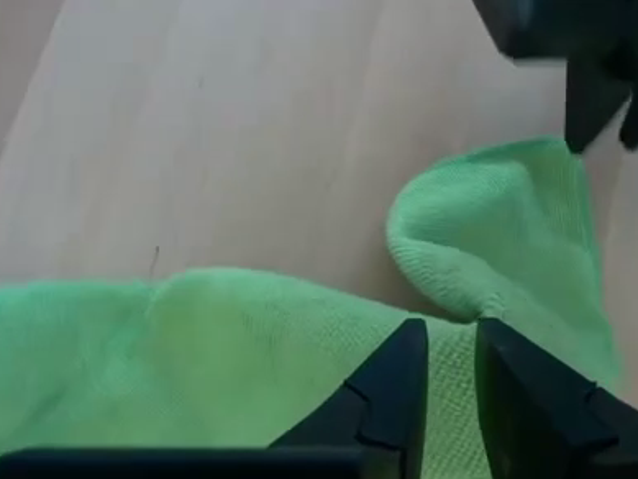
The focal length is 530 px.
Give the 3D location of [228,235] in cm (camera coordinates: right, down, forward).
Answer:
(-4.0, -0.2, 25.1)

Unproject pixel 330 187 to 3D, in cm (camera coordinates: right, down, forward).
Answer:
(0.7, -2.5, 25.8)

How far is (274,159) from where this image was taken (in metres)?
0.259

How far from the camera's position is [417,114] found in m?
0.267

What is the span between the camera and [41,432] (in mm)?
226

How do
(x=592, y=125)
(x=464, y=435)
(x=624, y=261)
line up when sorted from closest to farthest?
(x=464, y=435), (x=592, y=125), (x=624, y=261)

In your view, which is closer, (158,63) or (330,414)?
(330,414)

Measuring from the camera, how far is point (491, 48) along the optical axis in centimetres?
27.6

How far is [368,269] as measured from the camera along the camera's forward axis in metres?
0.251

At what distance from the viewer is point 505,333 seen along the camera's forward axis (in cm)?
9.5

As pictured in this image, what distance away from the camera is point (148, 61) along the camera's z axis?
266mm

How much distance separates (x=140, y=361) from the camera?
0.231 metres

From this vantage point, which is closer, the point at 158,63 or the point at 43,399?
the point at 43,399

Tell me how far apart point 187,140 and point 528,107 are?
0.567 feet

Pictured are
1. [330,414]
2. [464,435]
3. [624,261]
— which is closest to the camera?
[330,414]

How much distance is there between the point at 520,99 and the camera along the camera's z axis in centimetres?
27.1

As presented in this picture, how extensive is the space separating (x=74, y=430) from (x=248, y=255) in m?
0.099

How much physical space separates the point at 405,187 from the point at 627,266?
12.4 cm

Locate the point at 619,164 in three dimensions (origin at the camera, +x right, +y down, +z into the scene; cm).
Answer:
(16.2, -4.1, 26.7)

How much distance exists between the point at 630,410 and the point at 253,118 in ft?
0.746

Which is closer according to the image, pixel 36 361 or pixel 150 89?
pixel 36 361

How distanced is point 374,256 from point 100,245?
0.397 ft

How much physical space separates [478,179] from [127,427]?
0.187m
